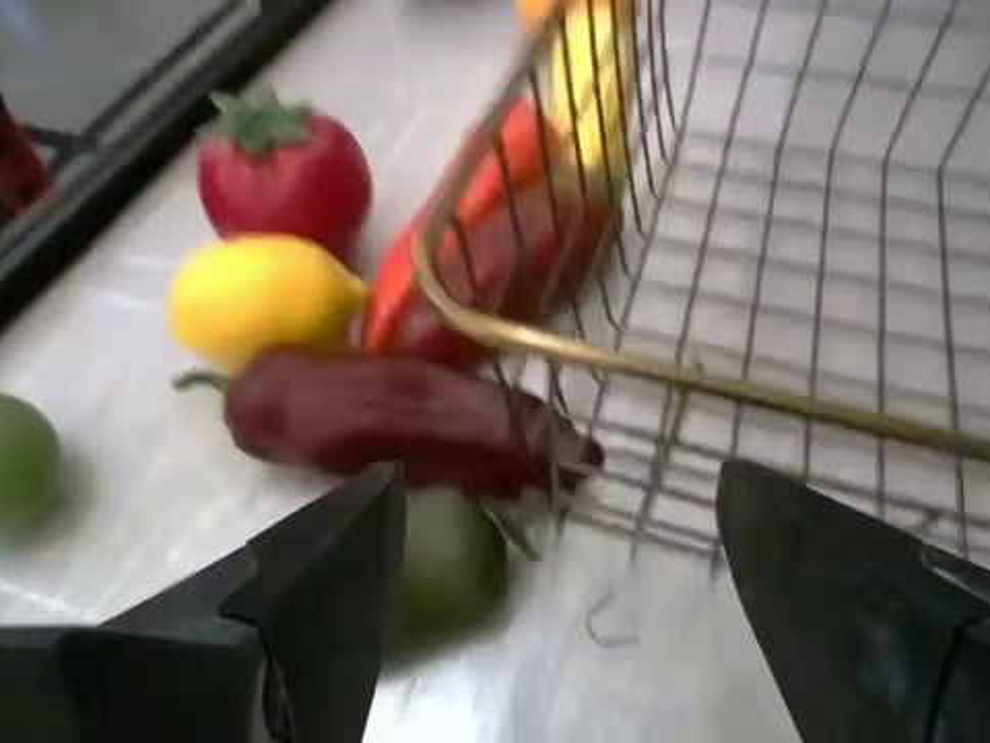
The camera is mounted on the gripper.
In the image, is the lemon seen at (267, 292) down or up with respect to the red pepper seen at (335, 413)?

up

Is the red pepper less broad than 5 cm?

yes

